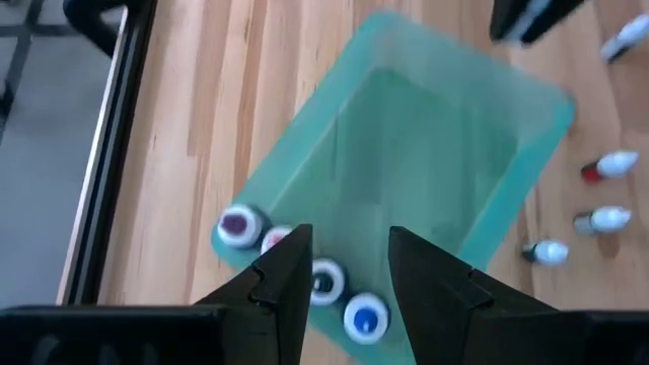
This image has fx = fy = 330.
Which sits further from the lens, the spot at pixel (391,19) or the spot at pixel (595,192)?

The spot at pixel (391,19) is the farther one.

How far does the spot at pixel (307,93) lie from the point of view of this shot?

The depth is 356 millimeters.

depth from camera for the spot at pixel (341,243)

That's 311 millimeters.

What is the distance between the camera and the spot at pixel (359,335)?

205 millimeters, roughly.

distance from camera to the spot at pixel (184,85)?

Roughly 375 millimeters from the viewpoint.

